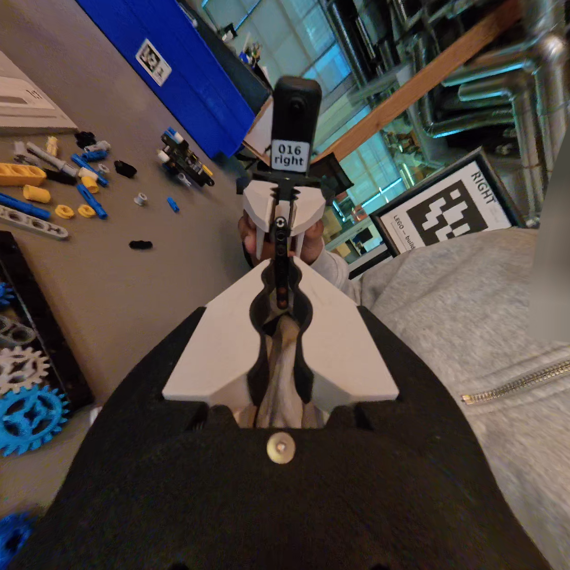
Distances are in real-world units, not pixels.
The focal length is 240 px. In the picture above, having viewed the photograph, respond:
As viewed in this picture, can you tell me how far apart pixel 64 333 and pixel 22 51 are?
0.769 feet

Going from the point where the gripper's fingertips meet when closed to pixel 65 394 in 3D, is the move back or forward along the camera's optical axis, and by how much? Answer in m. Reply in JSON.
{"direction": "back", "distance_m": 0.059}

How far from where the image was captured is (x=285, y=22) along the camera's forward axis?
4.879m

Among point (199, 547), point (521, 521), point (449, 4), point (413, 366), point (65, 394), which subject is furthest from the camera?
point (449, 4)

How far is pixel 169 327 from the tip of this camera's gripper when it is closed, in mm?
88

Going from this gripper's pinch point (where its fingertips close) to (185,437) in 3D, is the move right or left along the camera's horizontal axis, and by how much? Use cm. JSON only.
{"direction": "left", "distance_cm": 2.2}

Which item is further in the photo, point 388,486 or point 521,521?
point 521,521

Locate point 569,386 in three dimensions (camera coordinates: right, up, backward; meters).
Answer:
(0.179, -0.064, -0.151)

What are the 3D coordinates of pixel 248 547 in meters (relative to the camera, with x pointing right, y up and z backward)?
(-0.006, -0.042, -0.038)

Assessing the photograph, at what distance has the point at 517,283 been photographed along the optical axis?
221 mm

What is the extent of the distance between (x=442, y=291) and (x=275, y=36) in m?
7.036

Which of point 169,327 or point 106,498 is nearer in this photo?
point 106,498

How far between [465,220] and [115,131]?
78.7cm

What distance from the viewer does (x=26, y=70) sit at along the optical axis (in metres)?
0.175

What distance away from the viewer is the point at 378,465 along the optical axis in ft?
0.156

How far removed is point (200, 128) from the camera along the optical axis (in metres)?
0.383

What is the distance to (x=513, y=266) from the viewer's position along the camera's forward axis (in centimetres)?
23.8

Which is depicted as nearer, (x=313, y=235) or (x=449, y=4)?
(x=313, y=235)

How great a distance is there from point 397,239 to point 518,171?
2869 millimetres

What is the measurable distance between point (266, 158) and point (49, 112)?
36.1 centimetres

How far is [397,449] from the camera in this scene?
1.96 inches

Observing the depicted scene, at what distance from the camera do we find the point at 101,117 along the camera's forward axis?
0.220m

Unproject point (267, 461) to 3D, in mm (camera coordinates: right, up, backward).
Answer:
(-3, -36, -48)

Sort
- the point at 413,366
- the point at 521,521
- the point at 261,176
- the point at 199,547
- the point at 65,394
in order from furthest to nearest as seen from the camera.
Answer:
the point at 261,176 → the point at 521,521 → the point at 65,394 → the point at 413,366 → the point at 199,547

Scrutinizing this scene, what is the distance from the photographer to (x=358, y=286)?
38.0cm

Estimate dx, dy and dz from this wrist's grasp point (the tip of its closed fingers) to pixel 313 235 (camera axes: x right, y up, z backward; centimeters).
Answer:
(2.9, 3.6, -9.1)

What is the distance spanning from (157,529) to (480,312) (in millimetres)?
268
